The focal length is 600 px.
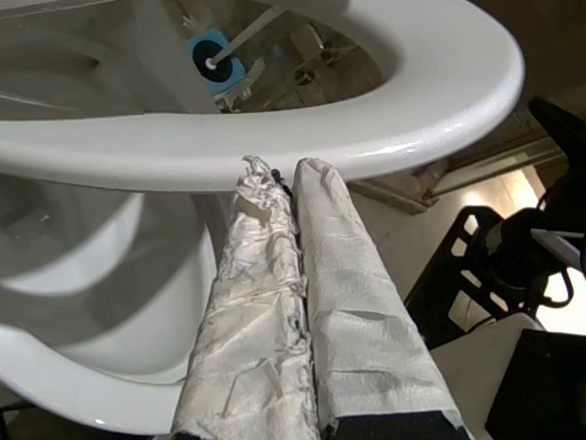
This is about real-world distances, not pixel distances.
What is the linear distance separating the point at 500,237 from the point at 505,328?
0.17 m

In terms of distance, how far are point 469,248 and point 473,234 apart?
38 millimetres

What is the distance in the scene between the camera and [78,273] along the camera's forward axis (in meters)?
0.66

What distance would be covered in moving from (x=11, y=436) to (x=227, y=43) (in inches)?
27.06

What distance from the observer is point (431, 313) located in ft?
2.83

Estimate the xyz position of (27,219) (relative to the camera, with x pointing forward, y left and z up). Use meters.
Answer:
(0.667, 0.313, 0.001)

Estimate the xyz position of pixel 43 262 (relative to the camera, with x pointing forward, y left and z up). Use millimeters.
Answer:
(654, 287, -49)

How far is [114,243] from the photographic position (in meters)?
0.69

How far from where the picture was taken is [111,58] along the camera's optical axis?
1.999 ft

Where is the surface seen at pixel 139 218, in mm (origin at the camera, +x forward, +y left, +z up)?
(693, 184, 2)

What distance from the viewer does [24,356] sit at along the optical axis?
1.473 feet

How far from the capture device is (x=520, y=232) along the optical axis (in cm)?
87.8

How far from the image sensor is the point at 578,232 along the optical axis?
2.598 feet

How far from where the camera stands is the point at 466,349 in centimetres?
77.9

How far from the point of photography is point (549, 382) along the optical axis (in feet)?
2.38
